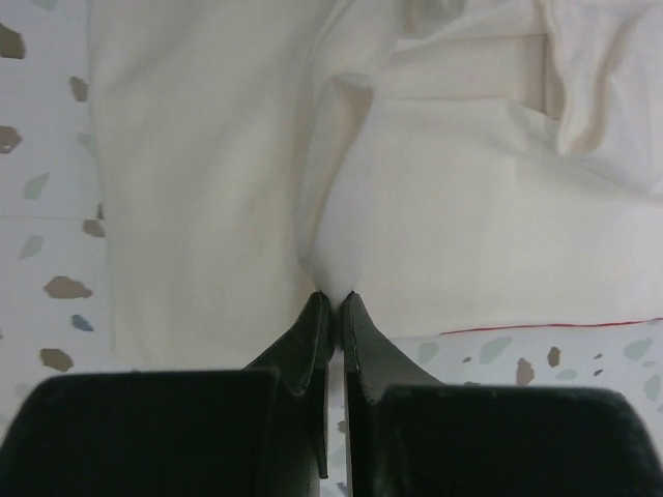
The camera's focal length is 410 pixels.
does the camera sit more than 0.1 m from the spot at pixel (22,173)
yes

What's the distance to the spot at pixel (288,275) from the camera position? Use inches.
About 8.0 in.

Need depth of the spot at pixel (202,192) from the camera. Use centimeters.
Close to 18.8 cm.

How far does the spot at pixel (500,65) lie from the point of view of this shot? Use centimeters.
It's 19.3 cm away.

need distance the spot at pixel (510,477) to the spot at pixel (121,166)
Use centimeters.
Best guess: 19.6 cm.

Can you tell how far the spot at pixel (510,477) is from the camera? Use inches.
Approximately 1.1 in.

